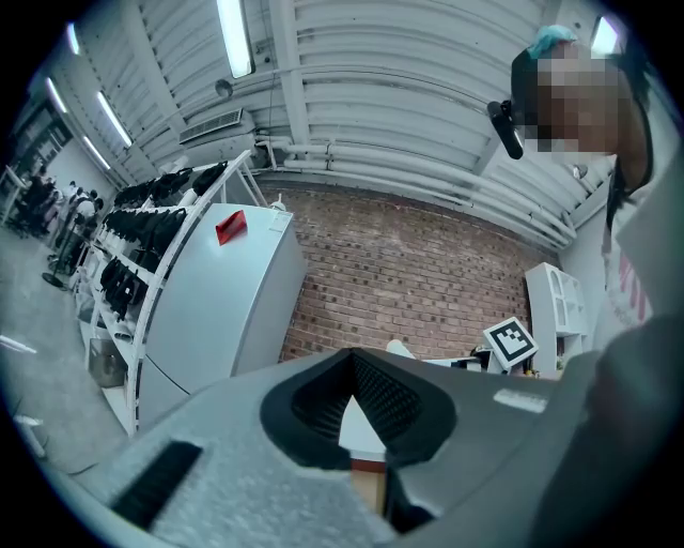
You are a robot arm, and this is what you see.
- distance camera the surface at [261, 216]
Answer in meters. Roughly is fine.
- About 0.67 meters from the camera.
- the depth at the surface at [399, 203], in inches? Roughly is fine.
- It's roughly 61 inches from the lens.
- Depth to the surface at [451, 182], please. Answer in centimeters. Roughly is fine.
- It's about 133 centimeters away.
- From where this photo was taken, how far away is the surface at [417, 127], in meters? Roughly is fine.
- Roughly 1.19 meters from the viewpoint.
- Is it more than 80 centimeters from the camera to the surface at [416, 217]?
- yes
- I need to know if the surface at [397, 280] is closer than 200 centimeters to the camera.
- yes
